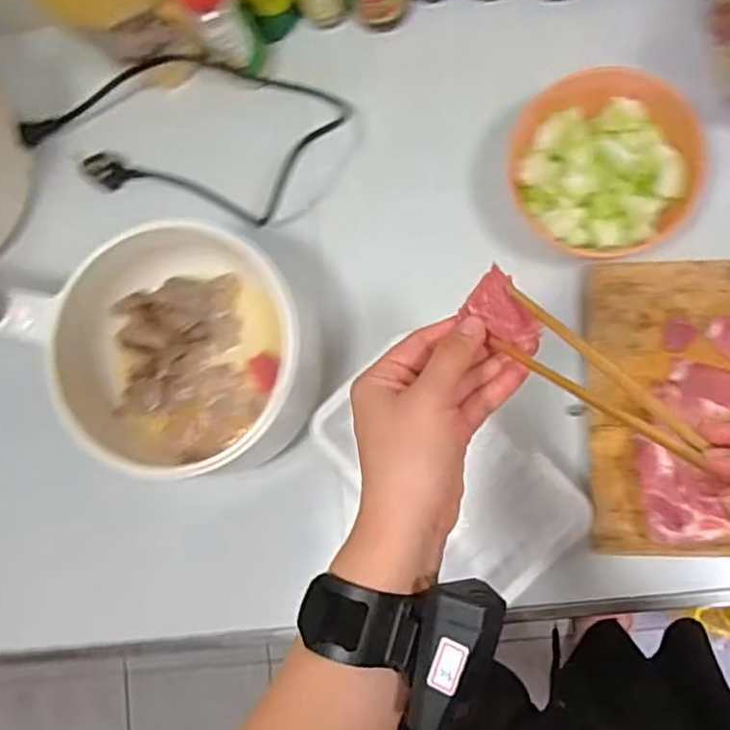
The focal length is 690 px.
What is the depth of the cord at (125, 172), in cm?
61.2
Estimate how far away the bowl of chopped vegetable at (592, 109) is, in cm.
54.9
